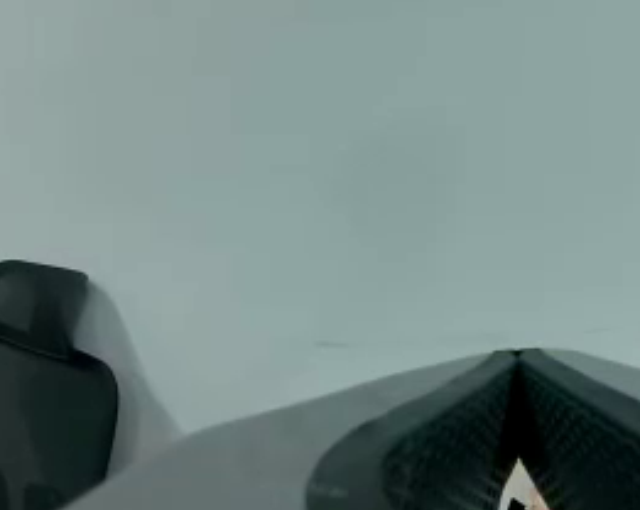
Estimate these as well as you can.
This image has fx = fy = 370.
How far apart are the point at (224, 160) and the point at (302, 106) in real space, point to point? Give it in m. Return JSON. Answer: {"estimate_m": 0.19}
Distance of the point at (481, 131) relative to the point at (579, 104)? Give it in m. Return JSON. Answer: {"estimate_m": 0.21}
How far does the camera sit from the point at (302, 106)? Give it in m. Return JSON. Answer: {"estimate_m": 0.72}
Tell me if the point at (579, 104) is nearer to the camera than 0.3 m. Return JSON. Answer: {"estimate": false}
Quick one: depth of the point at (481, 131)? Give it in m. Return JSON. Answer: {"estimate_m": 0.61}
